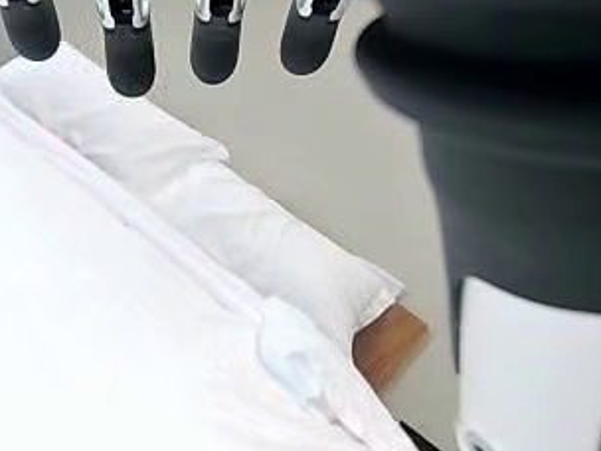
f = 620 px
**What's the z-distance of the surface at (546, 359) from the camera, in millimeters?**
97 millimeters from the camera.

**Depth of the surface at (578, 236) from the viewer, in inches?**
That's 3.1 inches.

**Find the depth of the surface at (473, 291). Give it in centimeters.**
Roughly 9.7 centimeters from the viewpoint.

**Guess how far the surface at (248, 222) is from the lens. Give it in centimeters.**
106.4 centimeters, roughly.

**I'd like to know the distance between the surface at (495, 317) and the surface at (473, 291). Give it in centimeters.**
Straight line: 0.5 centimeters.

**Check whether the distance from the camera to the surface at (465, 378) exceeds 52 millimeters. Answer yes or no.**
Yes

